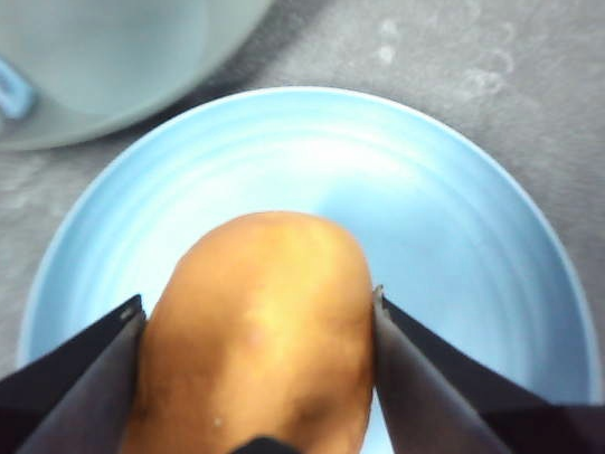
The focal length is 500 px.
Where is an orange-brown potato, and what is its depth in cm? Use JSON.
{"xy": [255, 347], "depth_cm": 9.5}
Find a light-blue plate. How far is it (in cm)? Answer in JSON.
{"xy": [462, 248], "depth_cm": 20.3}
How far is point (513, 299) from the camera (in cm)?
19.3
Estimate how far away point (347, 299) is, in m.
0.11
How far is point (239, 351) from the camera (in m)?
0.10
